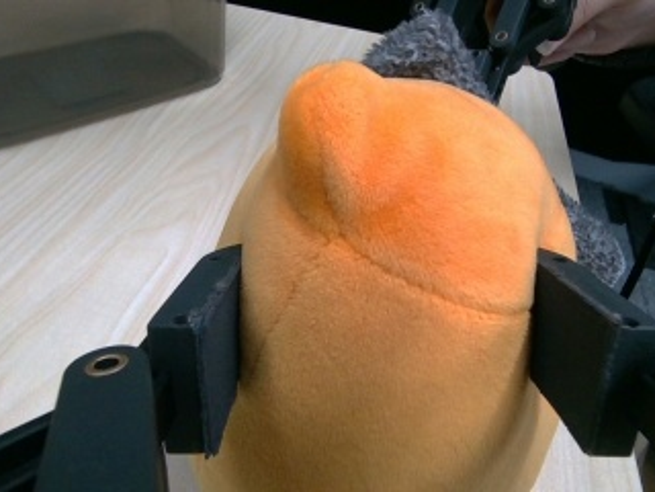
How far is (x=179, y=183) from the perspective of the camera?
271 millimetres

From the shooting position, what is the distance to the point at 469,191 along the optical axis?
8.0 centimetres

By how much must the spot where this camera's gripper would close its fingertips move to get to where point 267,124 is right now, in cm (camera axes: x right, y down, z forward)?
(-5.7, -9.5, 20.9)

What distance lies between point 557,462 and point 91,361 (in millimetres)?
183

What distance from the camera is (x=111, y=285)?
21.7 cm

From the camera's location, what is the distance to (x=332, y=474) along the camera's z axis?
8.1 centimetres

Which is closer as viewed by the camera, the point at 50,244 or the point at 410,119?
the point at 410,119

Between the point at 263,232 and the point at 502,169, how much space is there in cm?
4.7

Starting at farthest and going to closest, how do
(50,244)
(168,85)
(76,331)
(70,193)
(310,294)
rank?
(168,85), (70,193), (50,244), (76,331), (310,294)

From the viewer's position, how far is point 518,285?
0.262 ft

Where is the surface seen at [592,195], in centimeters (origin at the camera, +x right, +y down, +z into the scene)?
(82.4, -15.6, 134.6)

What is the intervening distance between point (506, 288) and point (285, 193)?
0.044m

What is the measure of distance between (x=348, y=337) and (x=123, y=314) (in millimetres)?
162

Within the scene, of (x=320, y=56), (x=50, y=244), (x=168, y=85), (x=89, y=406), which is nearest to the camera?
(x=89, y=406)

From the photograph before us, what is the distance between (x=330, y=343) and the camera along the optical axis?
7.8 centimetres

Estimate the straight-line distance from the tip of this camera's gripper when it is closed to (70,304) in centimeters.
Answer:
16.3

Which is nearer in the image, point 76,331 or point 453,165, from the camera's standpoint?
point 453,165

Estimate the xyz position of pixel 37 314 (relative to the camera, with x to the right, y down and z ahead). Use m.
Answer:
(-0.130, 0.031, 0.203)

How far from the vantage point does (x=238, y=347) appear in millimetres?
86

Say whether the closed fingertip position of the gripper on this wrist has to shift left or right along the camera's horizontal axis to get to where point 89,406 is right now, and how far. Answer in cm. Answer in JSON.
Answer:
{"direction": "left", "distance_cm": 4.4}

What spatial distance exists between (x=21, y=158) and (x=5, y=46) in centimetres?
6.4

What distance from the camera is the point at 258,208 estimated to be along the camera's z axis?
0.088 meters

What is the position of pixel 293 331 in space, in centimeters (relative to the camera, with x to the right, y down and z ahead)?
(-0.6, 1.5, 8.0)

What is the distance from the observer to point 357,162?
78 millimetres

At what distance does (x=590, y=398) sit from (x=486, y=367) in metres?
0.017

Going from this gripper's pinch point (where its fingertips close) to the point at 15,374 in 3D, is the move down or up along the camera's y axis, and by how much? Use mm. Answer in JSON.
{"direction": "down", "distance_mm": 45}

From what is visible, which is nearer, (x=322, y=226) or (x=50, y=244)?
(x=322, y=226)
